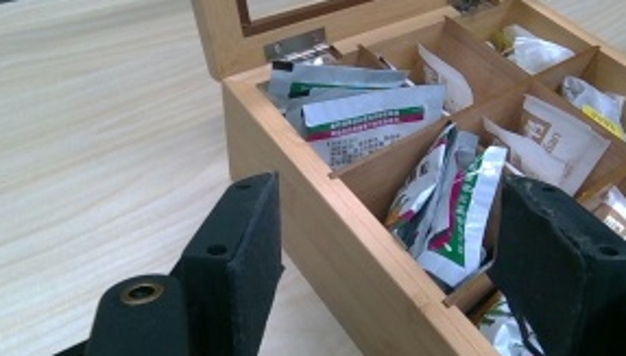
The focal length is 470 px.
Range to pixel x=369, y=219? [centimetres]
18.6 cm
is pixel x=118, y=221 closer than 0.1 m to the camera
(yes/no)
no
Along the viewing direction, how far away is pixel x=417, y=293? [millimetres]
166 mm
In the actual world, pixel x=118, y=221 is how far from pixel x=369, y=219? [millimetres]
152 mm
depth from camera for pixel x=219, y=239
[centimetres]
7.8 cm
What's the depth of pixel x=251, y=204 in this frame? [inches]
3.6 in
